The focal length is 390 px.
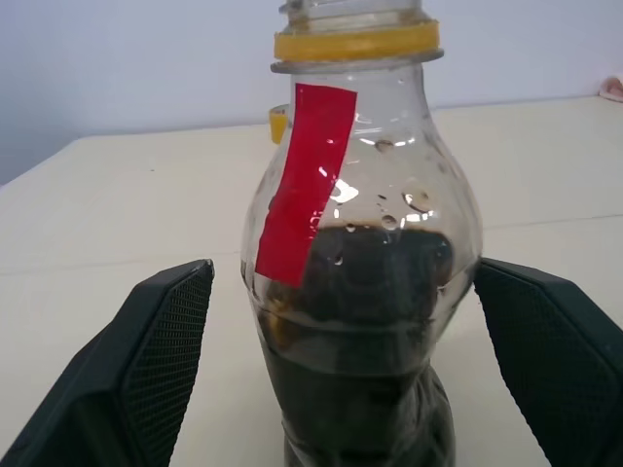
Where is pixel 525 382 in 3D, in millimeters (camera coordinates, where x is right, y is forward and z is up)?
(42, 76, -29)

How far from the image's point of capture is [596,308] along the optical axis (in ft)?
0.222

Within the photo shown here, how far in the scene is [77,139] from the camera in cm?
59.8

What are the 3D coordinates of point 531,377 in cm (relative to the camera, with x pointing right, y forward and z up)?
(4.2, 7.4, -2.7)

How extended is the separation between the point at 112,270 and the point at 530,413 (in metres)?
0.268

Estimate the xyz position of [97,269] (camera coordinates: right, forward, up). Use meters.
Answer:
(-0.154, 0.273, -0.023)

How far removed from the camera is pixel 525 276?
0.259 ft

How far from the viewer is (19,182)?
46.4 cm

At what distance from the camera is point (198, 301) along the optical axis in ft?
0.298

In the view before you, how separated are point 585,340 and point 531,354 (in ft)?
0.045

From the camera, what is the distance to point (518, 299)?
0.080 m

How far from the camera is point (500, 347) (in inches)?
3.37

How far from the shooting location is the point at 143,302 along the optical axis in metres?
0.072

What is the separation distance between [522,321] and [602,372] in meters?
0.019

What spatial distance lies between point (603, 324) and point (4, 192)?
55.6 cm

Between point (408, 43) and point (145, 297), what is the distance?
0.067 metres

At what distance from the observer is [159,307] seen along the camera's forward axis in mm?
71
